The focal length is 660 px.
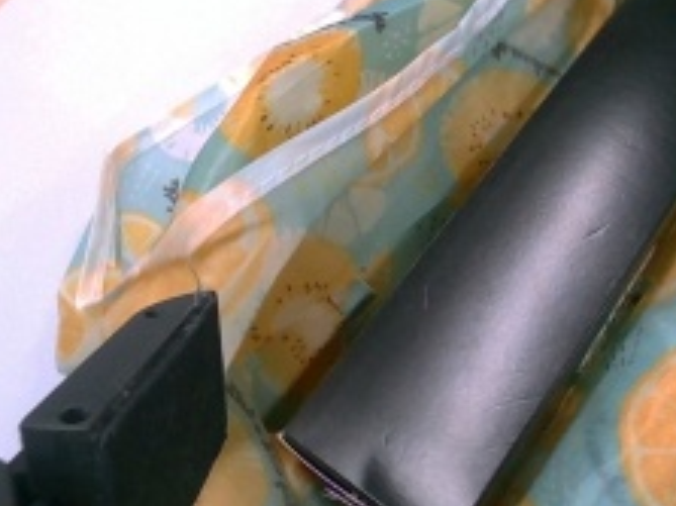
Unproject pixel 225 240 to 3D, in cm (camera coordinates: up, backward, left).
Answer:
(0.3, -15.1, 2.5)

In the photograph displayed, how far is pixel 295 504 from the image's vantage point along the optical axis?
5.94 inches

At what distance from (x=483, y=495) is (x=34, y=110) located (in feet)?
0.91

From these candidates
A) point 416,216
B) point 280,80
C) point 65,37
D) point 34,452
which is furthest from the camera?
point 65,37

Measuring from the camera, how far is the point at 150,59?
1.068 ft

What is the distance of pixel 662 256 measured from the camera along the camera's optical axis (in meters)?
0.19

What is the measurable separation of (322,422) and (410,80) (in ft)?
0.30

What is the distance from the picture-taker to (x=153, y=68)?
32.2 centimetres

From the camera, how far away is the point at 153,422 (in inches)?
3.01

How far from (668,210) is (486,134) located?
71mm

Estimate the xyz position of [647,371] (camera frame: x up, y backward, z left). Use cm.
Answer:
(-3.0, -16.1, -8.0)

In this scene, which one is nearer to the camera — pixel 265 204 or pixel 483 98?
pixel 265 204

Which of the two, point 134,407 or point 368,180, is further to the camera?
point 368,180

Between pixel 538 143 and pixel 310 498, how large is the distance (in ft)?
0.38

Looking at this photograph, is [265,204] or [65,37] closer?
[265,204]

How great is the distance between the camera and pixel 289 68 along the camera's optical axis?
17.6cm

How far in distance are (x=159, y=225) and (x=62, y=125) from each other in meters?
0.11

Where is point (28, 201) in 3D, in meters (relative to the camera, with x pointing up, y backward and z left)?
(0.021, -0.293, 0.130)

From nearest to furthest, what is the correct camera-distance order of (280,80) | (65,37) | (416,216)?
(280,80) → (416,216) → (65,37)

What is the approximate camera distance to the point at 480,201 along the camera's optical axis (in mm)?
179

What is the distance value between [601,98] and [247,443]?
138 mm

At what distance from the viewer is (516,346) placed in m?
0.15

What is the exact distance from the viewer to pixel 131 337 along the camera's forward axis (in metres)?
0.09
